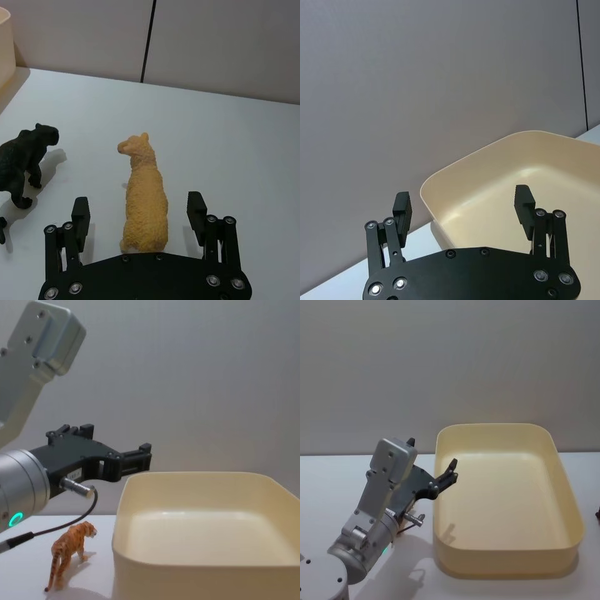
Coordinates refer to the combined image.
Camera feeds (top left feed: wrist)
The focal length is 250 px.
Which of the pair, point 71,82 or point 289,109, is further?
point 289,109

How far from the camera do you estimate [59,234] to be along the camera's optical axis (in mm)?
144

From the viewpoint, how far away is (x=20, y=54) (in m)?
0.37

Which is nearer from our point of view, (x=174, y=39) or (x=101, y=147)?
(x=101, y=147)

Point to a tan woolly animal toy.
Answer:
(145,188)

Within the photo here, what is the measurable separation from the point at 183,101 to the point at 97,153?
0.592ft

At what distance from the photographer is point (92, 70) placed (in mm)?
394

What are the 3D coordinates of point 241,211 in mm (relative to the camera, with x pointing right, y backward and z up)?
(87, -241, -59)

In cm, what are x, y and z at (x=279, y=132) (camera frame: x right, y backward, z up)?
(18.8, -36.8, 2.6)

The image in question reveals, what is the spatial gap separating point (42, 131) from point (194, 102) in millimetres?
252

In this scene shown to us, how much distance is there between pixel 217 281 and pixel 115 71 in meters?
0.36

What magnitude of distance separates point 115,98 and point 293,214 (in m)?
0.26

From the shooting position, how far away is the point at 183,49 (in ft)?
1.26

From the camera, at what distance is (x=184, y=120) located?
349mm

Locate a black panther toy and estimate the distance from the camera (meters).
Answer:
(15,169), 0.168 meters

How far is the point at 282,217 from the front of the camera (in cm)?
24.6

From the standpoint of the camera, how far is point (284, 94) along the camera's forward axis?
447mm

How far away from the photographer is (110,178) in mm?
242

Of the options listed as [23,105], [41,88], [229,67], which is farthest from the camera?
[229,67]
